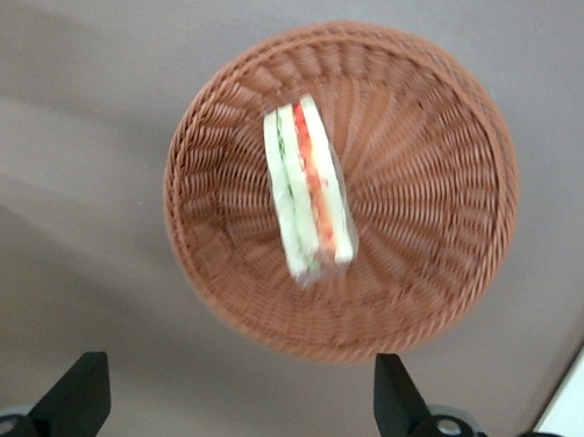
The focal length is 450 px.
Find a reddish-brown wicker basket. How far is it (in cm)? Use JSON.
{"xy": [427, 163], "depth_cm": 39.8}
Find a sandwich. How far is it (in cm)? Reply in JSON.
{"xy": [310, 192], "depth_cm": 33.3}
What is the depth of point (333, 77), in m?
0.385
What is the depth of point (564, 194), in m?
0.411
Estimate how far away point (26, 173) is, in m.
0.450
